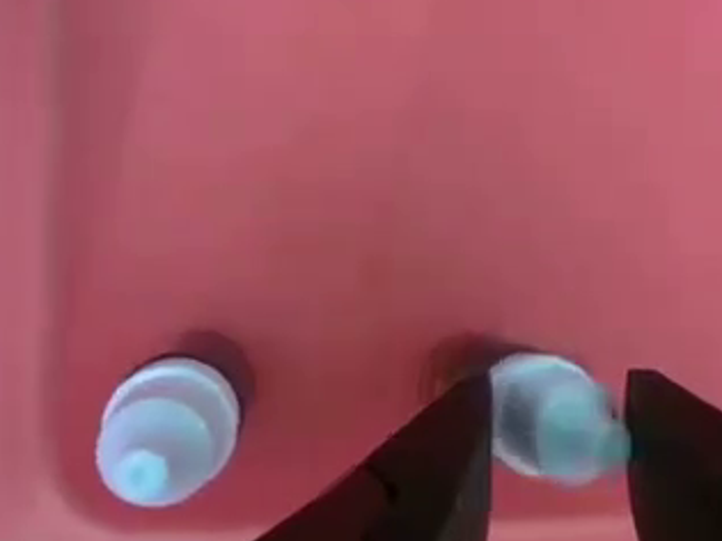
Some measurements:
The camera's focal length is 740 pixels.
(1) How far away does the small pale-capped bottle at 551,416 sit from the point where this was shot? [mm] No need to be exact. Just the number.
Solution: 94
(2) Tell me how far into the scene the spot at 681,409 sits, measured from the camera. [mm] No need to be exact. Just the number.
Solution: 82
(3) Which is farther away in this picture, the spot at 675,356 or the spot at 388,473?
Solution: spot at 675,356
(4) From this vantage point, how far off is the spot at 207,388? [mm] No need to be exact. Just the number.
Solution: 105
(5) i need the depth for the spot at 509,287
[mm] No need to be exact. Just the number.
Solution: 143
(6) Need depth of the spot at 182,354 from the camera. [mm] No need to be exact. Just the number.
Solution: 138
(7) Tell me the distance between the spot at 509,287 and the small pale-capped bottle at 551,416. [mm] No need to be exact. Just the number.
Solution: 52
